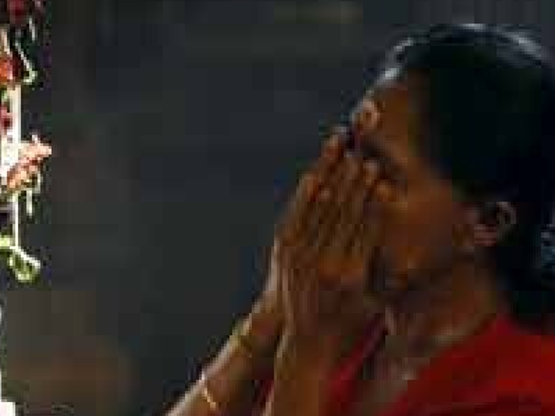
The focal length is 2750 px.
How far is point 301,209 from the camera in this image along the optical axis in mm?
3558

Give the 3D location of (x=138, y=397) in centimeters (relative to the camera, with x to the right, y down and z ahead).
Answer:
(-59, 81, 1177)

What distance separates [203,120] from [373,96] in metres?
8.45

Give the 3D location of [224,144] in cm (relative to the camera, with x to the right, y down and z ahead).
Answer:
(-23, -28, 1212)

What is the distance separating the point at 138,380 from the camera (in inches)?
462

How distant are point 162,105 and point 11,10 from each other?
6.56 meters

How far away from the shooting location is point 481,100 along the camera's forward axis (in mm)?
3573

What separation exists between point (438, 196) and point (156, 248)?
852cm

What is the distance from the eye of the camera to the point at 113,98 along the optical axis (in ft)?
39.0

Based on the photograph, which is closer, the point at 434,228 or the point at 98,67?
the point at 434,228

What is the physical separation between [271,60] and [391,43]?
1.94 feet

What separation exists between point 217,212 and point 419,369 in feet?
27.9

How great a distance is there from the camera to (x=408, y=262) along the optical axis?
361cm

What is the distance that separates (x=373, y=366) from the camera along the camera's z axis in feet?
12.2

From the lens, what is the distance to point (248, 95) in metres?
12.2

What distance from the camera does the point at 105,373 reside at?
11452 mm

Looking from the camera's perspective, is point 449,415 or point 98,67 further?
point 98,67

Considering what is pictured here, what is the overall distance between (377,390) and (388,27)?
874 centimetres

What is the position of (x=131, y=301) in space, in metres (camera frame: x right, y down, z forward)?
(-0.62, 0.40, 11.77)

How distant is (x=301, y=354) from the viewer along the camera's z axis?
3.56 meters

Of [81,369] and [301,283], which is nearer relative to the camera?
[301,283]
